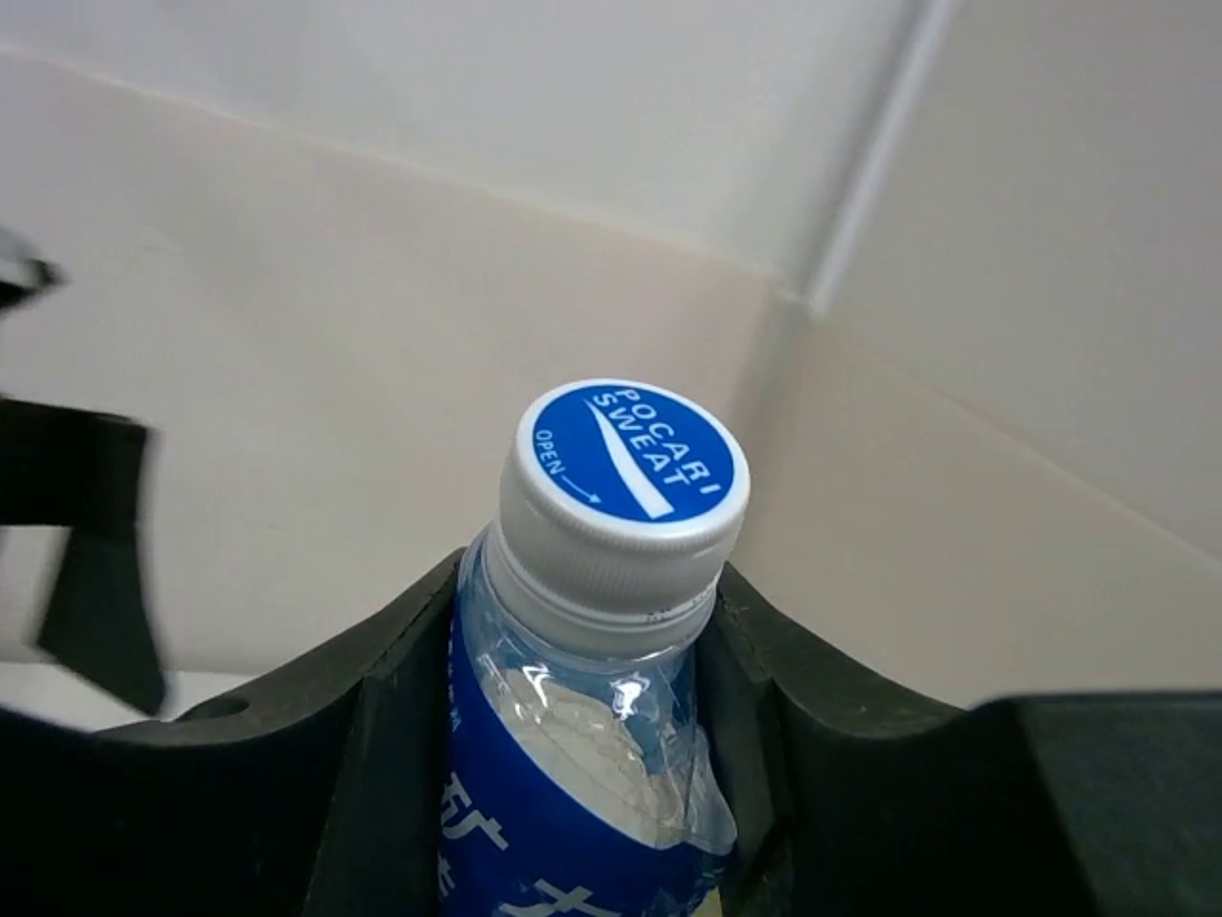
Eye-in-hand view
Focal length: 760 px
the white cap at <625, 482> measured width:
2.9 centimeters
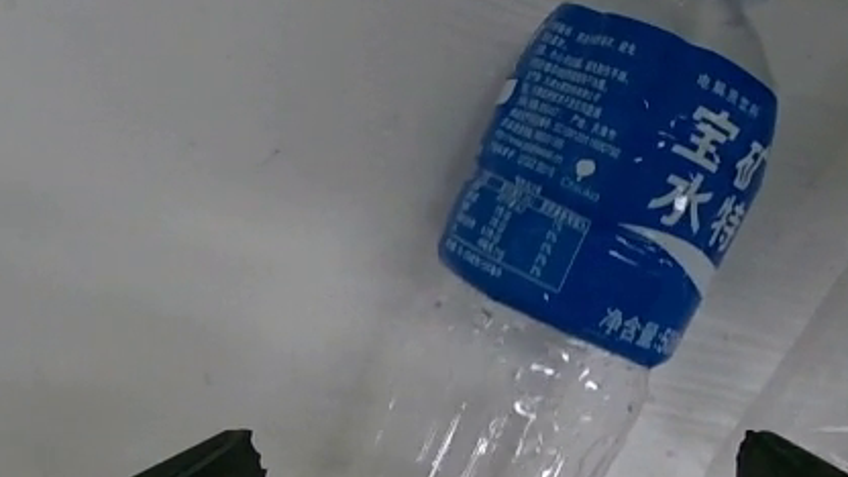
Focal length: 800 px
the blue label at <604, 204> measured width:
6.3 centimeters
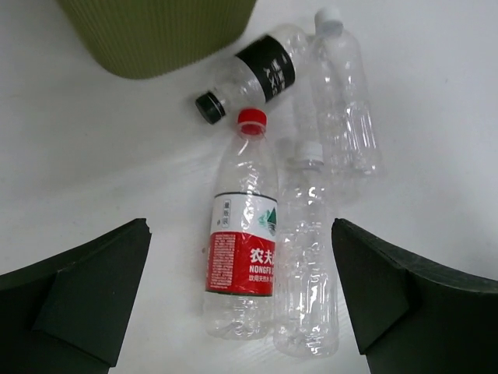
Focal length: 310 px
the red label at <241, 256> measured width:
5.8 centimeters
